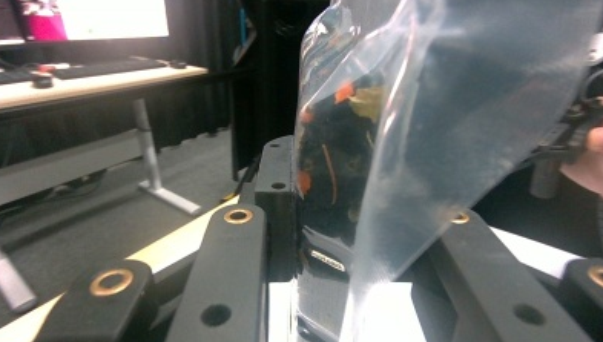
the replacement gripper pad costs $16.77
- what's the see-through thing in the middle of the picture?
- it's a clear plastic bag or wrapper.
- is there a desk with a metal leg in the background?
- yes, there's a desk with a grey metal leg in the background.
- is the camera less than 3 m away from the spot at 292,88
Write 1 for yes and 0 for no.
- 1
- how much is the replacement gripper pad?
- it costs $16.77.
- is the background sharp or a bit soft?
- the background looks a bit soft and blurry.
